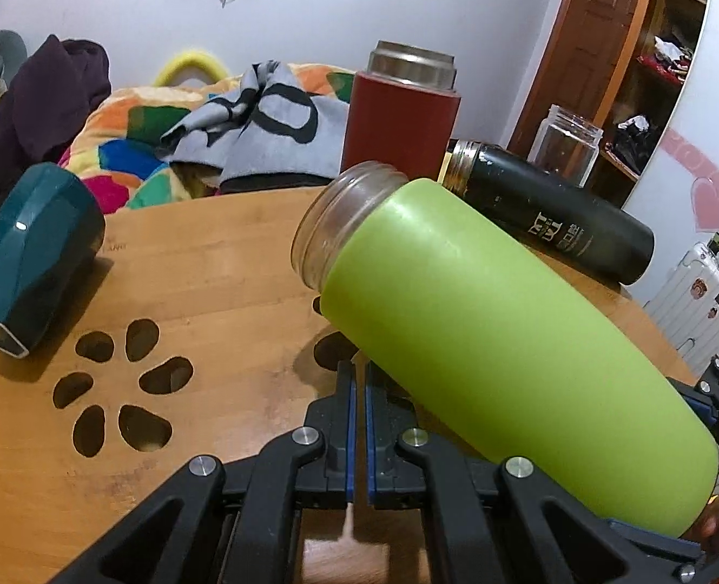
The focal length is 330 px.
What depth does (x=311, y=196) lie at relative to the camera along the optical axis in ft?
0.85

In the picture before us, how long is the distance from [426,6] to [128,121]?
1682 millimetres

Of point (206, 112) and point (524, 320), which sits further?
point (206, 112)

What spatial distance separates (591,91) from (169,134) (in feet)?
7.42

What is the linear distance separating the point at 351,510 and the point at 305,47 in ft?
5.85

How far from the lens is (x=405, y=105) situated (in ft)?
0.48

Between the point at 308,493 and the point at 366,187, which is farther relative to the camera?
the point at 366,187

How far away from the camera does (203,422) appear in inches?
4.62

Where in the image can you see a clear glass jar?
(568, 143)

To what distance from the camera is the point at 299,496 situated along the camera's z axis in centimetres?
6.5

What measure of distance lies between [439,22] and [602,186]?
1.27 meters

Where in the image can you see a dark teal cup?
(32,255)

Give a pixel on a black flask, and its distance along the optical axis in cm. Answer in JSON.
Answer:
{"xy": [553, 212], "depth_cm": 23.9}

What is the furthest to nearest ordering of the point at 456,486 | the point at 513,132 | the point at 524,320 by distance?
the point at 513,132 > the point at 524,320 > the point at 456,486

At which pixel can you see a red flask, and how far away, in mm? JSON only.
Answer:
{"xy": [397, 122], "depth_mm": 152}

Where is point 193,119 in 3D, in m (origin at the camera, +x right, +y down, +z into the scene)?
(-0.243, -0.249, 0.393)

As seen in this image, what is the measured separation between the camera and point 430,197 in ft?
0.31

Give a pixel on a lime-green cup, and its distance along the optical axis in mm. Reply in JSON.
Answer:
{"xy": [499, 338], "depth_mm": 82}

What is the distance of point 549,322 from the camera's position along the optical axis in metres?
0.08

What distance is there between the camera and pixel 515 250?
0.305 ft

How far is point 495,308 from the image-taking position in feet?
0.27

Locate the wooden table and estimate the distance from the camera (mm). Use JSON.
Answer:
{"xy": [211, 262], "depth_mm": 185}

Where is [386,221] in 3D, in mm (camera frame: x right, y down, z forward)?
(7, -20, 91)
